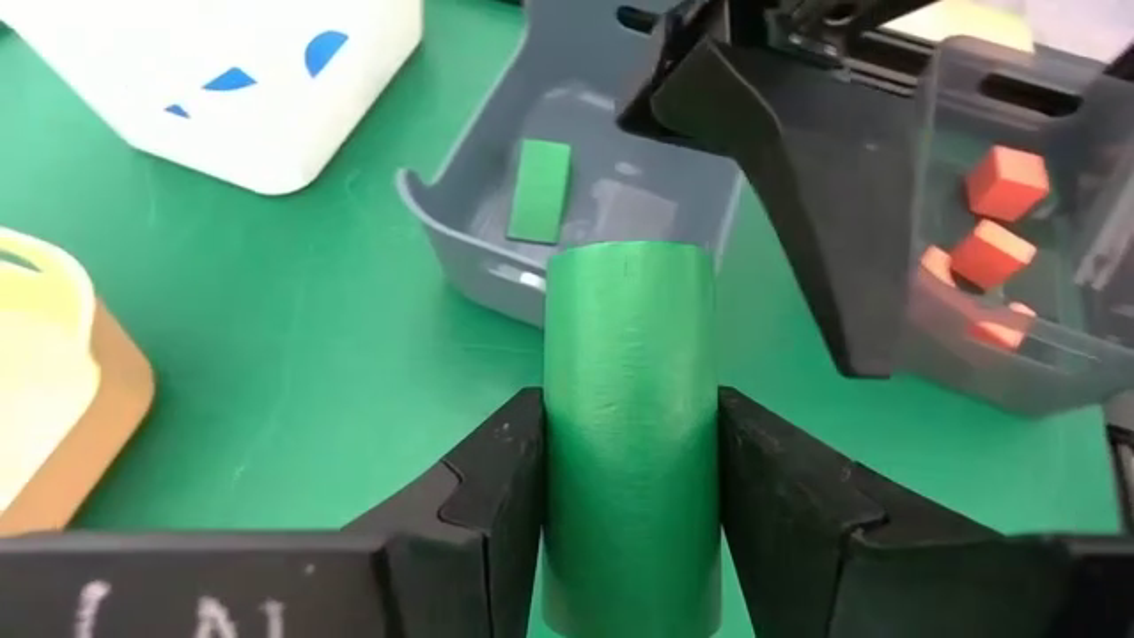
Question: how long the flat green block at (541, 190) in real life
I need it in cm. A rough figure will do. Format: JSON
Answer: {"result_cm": 6}

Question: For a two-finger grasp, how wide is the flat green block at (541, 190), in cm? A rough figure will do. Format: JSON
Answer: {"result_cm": 3}

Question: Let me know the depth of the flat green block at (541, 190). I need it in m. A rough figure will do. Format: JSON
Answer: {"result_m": 0.33}

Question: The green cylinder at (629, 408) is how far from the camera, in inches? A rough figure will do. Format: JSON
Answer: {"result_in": 3}

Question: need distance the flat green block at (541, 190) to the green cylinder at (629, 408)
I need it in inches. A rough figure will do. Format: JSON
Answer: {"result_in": 10}

